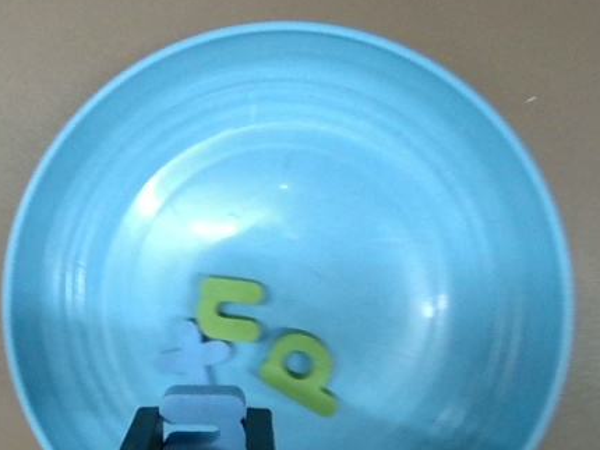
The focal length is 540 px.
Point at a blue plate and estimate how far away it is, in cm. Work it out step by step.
Location: (307, 165)
Endpoints: (15, 222), (572, 300)
Apparent span = √((572 - 15)² + (300 - 222)²) = 562 px
True span ≈ 19.5 cm
Depth = focal length · true span / apparent span = 540 · 19.5 / 562 = 18.7 cm
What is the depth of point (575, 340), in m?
0.208
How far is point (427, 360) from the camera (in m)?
0.204
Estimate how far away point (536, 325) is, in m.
0.188
